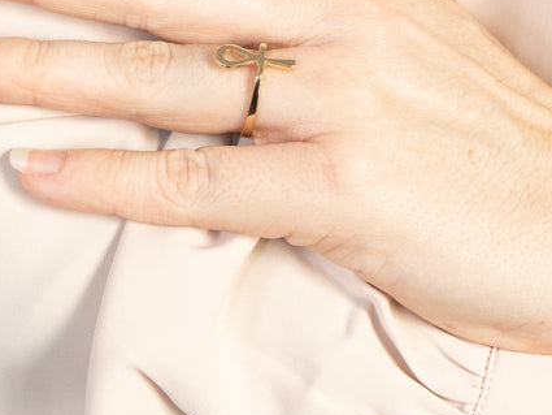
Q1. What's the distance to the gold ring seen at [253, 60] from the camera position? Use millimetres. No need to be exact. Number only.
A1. 429

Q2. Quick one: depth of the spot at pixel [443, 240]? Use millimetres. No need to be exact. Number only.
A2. 425

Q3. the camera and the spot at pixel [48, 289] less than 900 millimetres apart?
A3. yes

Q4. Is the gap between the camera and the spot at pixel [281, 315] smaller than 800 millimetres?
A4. yes

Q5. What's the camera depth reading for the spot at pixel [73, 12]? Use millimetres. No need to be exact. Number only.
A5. 429

